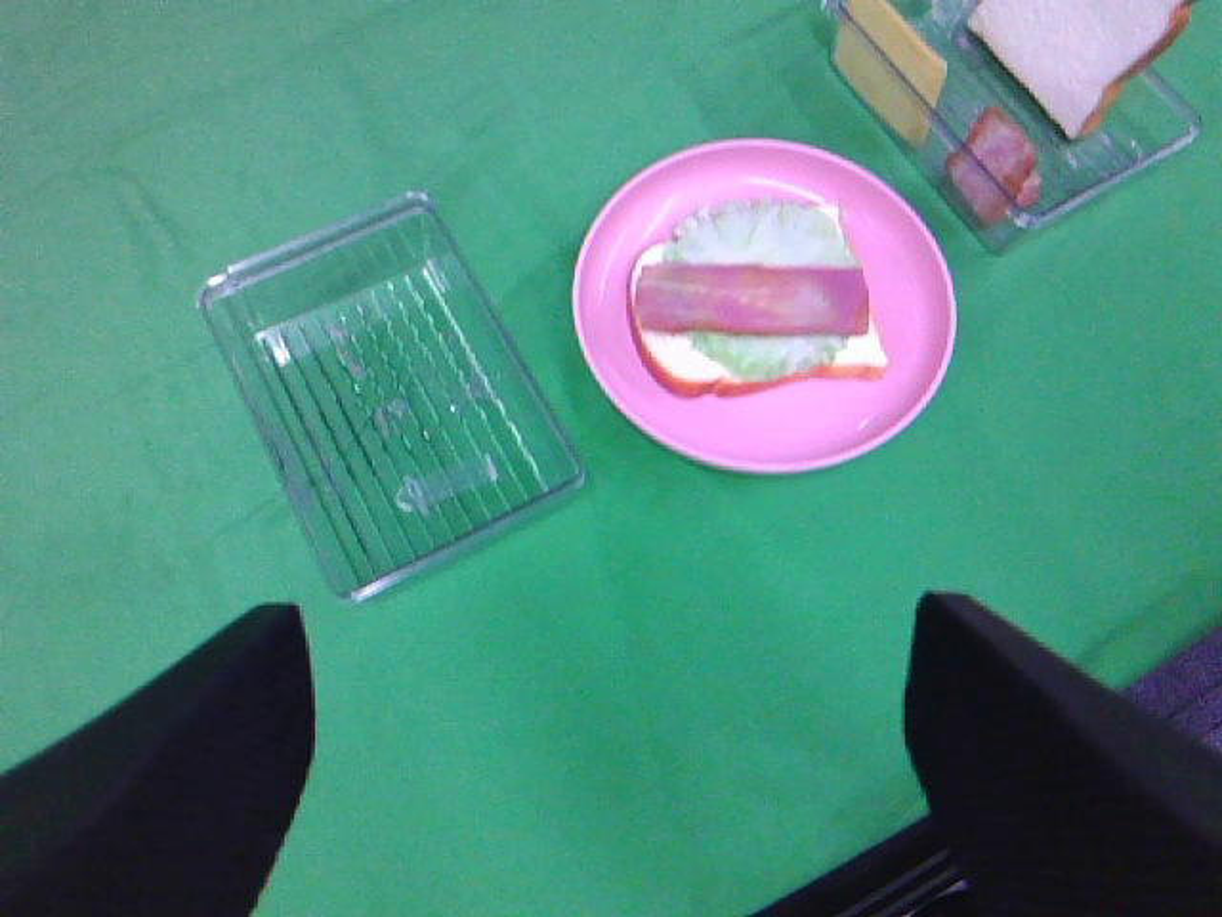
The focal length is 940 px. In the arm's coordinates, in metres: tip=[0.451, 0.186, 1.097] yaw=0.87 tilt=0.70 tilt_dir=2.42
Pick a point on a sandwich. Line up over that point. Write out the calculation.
Sandwich: pixel (749, 304)
Going straight down, the gripper lands at: (580, 727)
Offset right in the picture: about 0.090 m
Offset up in the picture: about 0.219 m
Picture right, in the arm's axes = (cos(yaw), sin(yaw)) = (cos(0.87), sin(0.87)) = (0.645, 0.764)
Picture up, in the arm's axes = (-sin(yaw), cos(yaw)) = (-0.764, 0.645)
Move = offset right * picture right + offset up * picture up = 0.090 * (0.645, 0.764) + 0.219 * (-0.764, 0.645) = (-0.109, 0.210) m
New position = tip + move = (0.451, 0.186) + (-0.109, 0.210) = (0.342, 0.396) m
Length of the move = sqrt((-0.109)^2 + 0.210^2) = 0.237 m
Lined up before moving (within 0.02 m)? 0.237 >= 0.02, so no
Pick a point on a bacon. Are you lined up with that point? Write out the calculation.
Bacon: pixel (676, 297)
Going straight down, the gripper lands at: (580, 727)
Offset right in the picture: about 0.050 m
Offset up in the picture: about 0.225 m
Picture right, in the arm's axes = (cos(yaw), sin(yaw)) = (cos(0.87), sin(0.87)) = (0.645, 0.764)
Picture up, in the arm's axes = (-sin(yaw), cos(yaw)) = (-0.764, 0.645)
Move = offset right * picture right + offset up * picture up = 0.050 * (0.645, 0.764) + 0.225 * (-0.764, 0.645) = (-0.140, 0.183) m
New position = tip + move = (0.451, 0.186) + (-0.140, 0.183) = (0.311, 0.369) m
Length of the move = sqrt((-0.140)^2 + 0.183^2) = 0.230 m
Lined up (within 0.02 m)? 0.230 >= 0.02, so no
